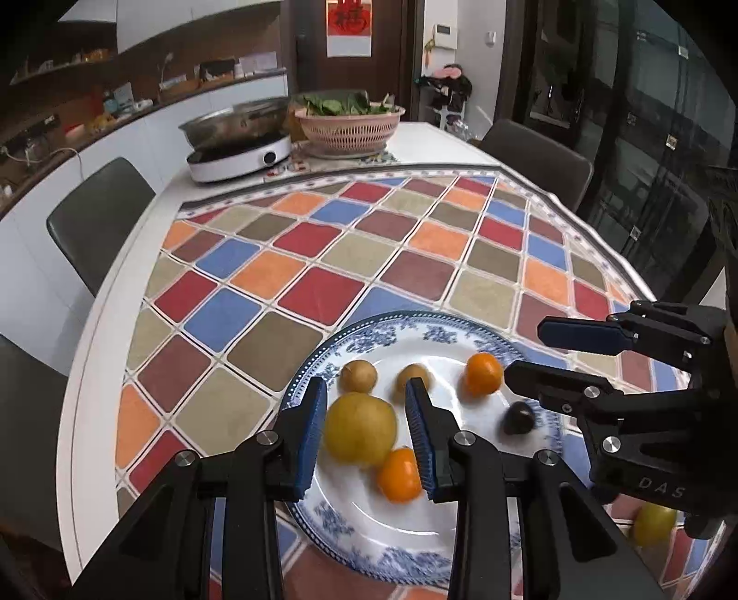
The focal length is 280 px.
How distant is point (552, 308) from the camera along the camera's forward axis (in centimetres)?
27.7

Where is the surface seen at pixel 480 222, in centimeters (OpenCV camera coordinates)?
(17.2, -13.8, 38.8)

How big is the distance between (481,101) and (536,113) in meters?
0.486

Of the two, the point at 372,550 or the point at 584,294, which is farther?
the point at 584,294

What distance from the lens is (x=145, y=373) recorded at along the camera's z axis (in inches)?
8.53

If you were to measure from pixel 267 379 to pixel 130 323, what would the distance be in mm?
211

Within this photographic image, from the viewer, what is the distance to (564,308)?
277 millimetres

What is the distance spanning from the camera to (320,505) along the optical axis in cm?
15.1

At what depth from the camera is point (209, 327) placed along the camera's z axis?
0.256 m

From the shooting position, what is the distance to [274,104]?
41.4cm

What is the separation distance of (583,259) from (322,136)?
53.8cm

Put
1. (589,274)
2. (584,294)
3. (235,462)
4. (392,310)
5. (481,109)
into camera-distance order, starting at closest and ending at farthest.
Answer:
(235,462), (392,310), (584,294), (589,274), (481,109)

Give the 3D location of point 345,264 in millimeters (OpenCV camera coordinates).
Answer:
(-23, -55, 316)

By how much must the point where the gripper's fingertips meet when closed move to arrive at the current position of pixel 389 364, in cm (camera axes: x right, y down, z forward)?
(1.9, 0.6, 9.6)

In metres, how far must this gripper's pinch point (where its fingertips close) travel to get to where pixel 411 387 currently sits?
0.027

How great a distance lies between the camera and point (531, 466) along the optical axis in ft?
0.207

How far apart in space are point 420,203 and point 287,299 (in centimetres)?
26.6

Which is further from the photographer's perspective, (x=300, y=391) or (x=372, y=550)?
(x=300, y=391)

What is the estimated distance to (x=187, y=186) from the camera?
51.2cm

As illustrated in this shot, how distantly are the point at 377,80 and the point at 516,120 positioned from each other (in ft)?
3.489

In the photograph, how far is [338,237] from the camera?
352mm

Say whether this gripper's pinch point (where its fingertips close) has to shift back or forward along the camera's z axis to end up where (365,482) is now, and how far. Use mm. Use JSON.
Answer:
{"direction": "forward", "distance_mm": 37}

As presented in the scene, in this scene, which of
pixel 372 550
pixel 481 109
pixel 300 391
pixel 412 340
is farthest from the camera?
pixel 481 109

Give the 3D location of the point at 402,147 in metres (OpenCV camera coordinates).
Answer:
(0.094, -0.420, 0.628)

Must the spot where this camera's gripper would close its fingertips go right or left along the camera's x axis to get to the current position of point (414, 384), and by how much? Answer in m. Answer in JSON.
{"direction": "right", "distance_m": 0.020}

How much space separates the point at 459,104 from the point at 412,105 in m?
0.377

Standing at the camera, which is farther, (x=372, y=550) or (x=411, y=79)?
(x=411, y=79)
